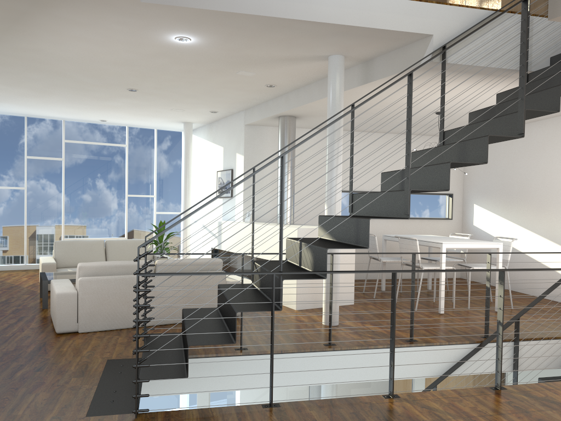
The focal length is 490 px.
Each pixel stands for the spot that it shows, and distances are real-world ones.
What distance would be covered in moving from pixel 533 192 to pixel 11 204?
755cm

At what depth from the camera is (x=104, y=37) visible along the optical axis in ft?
13.0

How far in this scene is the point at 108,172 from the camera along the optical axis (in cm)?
828

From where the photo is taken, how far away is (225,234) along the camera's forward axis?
6574 millimetres

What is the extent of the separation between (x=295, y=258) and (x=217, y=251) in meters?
3.73

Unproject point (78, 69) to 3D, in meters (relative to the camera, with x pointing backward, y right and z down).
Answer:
(-4.89, -2.03, -1.55)

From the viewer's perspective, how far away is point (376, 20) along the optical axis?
3.64 meters

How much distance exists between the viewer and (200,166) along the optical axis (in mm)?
8332

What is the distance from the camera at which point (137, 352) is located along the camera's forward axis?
2386 millimetres

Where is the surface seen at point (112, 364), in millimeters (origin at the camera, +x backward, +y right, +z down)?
(-3179, -1103, 926)

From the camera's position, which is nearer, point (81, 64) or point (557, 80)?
point (557, 80)

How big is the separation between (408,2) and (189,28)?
5.53ft

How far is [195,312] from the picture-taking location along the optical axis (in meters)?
3.26

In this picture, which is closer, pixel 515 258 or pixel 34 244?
pixel 515 258

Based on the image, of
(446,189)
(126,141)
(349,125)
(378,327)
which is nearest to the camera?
(446,189)

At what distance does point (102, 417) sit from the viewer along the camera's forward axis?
2.38 meters

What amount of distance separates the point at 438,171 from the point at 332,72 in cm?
178

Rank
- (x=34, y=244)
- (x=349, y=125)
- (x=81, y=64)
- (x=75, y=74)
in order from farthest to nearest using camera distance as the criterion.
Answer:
1. (x=34, y=244)
2. (x=349, y=125)
3. (x=75, y=74)
4. (x=81, y=64)

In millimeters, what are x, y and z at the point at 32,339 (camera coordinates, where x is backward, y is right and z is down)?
(-3731, -1909, 893)

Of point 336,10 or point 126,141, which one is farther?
point 126,141

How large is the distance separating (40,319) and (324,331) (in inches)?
100

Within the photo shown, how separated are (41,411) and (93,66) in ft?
11.4

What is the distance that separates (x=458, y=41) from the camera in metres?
2.79
